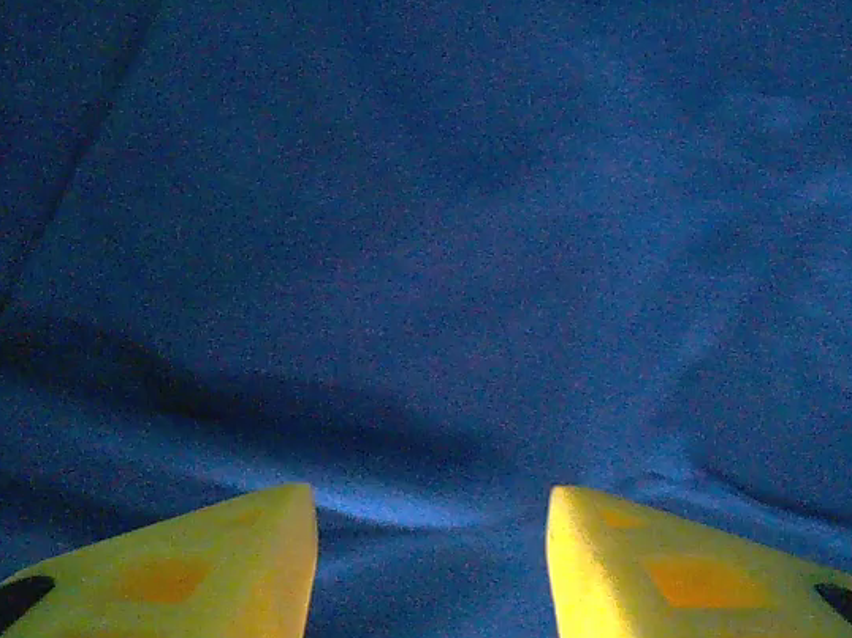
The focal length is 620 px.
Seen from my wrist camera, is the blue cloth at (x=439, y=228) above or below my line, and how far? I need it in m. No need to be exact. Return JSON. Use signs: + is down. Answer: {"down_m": -0.02}
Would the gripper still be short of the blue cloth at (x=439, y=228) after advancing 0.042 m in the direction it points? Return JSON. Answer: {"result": true}
